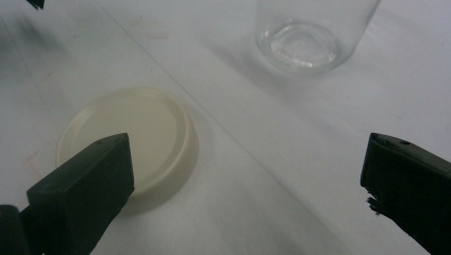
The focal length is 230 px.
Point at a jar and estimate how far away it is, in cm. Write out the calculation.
Location: (314, 35)
Opposite edges: (254, 37), (362, 37)
Size in the image = 362 − 254 = 108 px
True size ≈ 10.0 cm
Distance from the camera = focal length × true size ÷ size in the image = 230 × 10.0 ÷ 108 = 21.3 cm
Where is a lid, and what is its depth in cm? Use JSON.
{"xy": [149, 126], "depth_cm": 14.6}
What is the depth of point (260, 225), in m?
0.127
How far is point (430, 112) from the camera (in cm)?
16.4
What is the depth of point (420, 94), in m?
0.174
